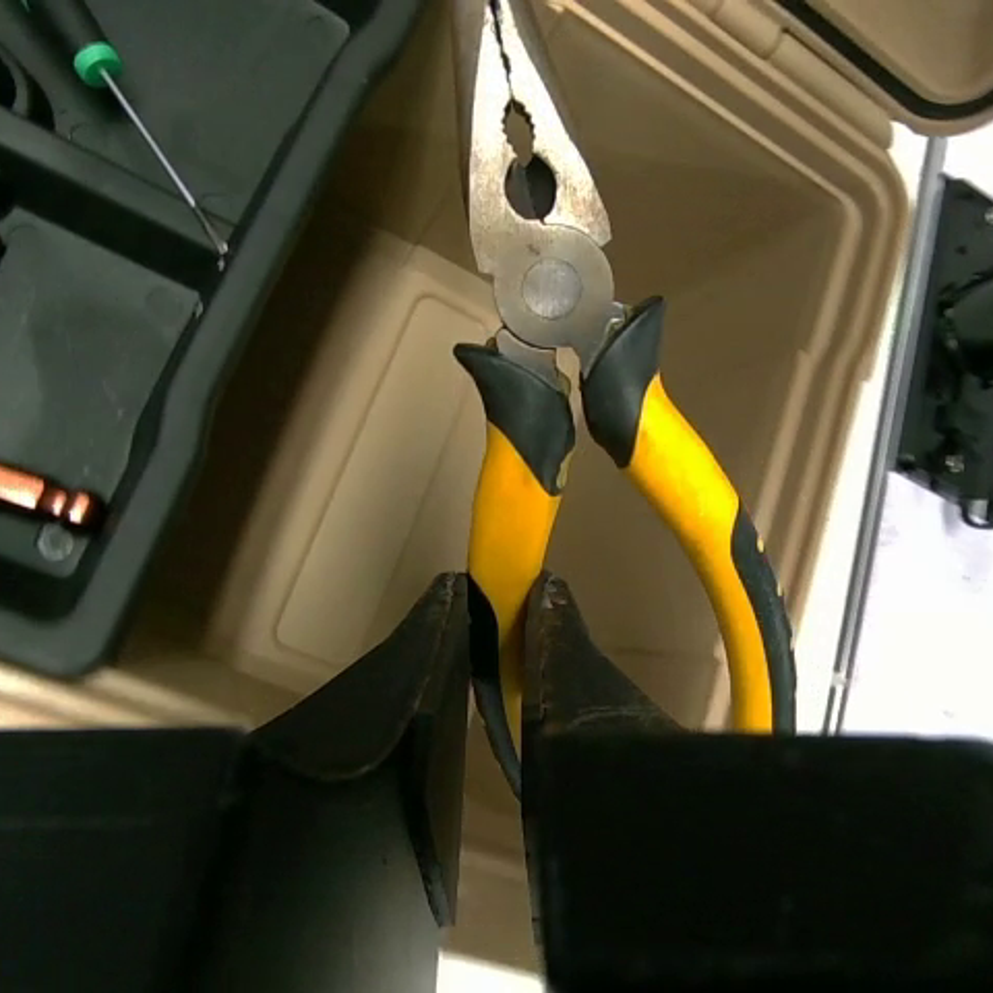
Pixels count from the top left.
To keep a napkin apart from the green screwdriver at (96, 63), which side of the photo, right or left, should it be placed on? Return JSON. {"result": "right"}
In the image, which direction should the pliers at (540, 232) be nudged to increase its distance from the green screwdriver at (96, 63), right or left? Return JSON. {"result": "right"}
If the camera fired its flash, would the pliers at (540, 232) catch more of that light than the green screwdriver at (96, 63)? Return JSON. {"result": "yes"}
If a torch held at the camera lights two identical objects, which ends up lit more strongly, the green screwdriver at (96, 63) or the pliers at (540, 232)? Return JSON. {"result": "the pliers"}
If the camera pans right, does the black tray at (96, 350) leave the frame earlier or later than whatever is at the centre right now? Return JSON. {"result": "earlier"}
